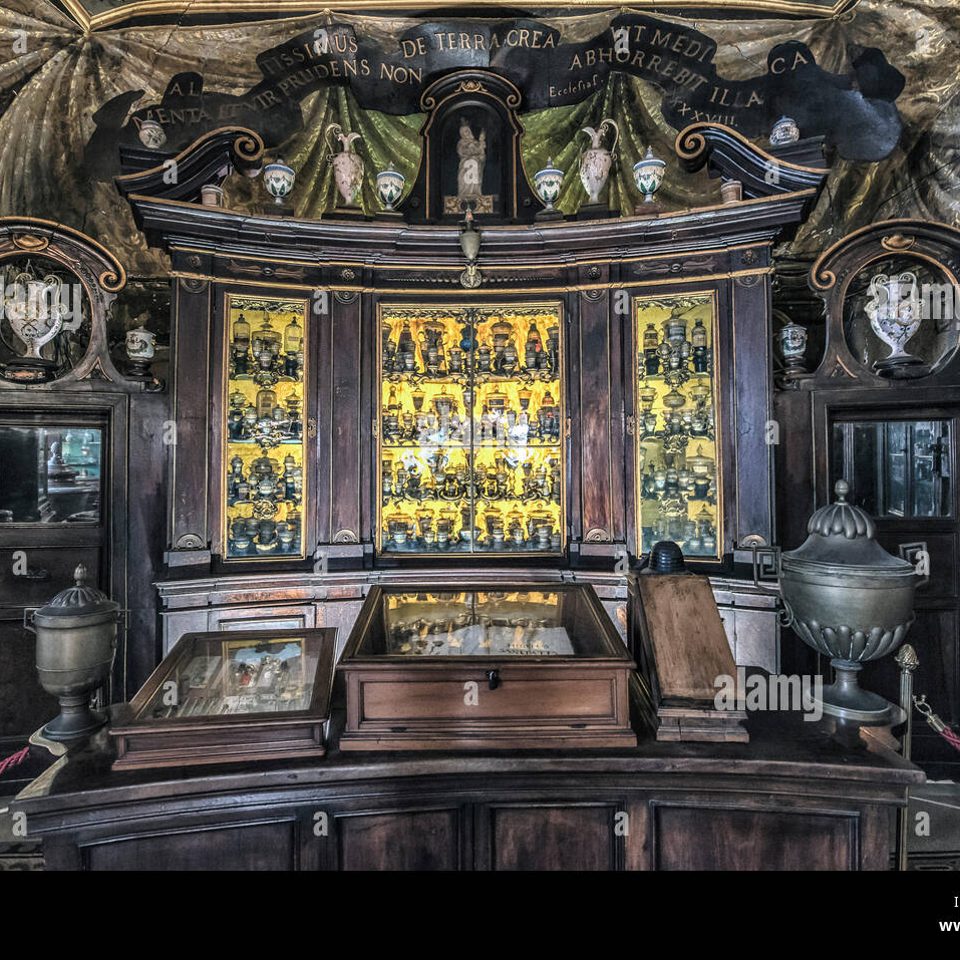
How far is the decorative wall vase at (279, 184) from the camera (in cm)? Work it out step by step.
Opposite edges: (278, 159), (278, 204)
Physical size ≈ 35.7 cm
Apparent size = 204 - 159 = 45 px
Focal length ≈ 600 px
Depth = focal length × physical size / apparent size = 600 × 35.7 / 45 = 476.0 cm
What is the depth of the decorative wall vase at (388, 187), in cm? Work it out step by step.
Opposite edges: (390, 169), (390, 211)
Physical size ≈ 34.0 cm
Apparent size = 211 - 169 = 42 px
Depth = focal length × physical size / apparent size = 600 × 34.0 / 42 = 485.7 cm
